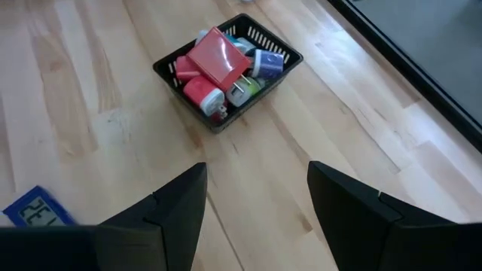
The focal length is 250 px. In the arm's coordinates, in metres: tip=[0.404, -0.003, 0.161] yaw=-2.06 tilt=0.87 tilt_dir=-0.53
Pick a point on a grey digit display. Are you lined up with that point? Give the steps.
Grey digit display: pixel (38, 214)
Going straight down, the gripper lands at: (243, 232)
Gap right in the image: about -0.201 m
Gap up in the image: about 0.011 m
Image right, in the arm's axes = (cos(yaw), sin(yaw)) = (cos(-2.06), sin(-2.06)) = (-0.470, -0.883)
Image up, in the arm's axes = (-sin(yaw), cos(yaw)) = (0.883, -0.470)
Move = gap right * image right + gap up * image up = -0.201 * (-0.470, -0.883) + 0.011 * (0.883, -0.470) = (0.104, 0.172) m
Goal = tip + move = (0.404, -0.003) + (0.104, 0.172) = (0.508, 0.169) m
Length of the move = sqrt(0.104^2 + 0.172^2) = 0.201 m
Lined up (within 0.02 m)? 0.201 >= 0.02, so no
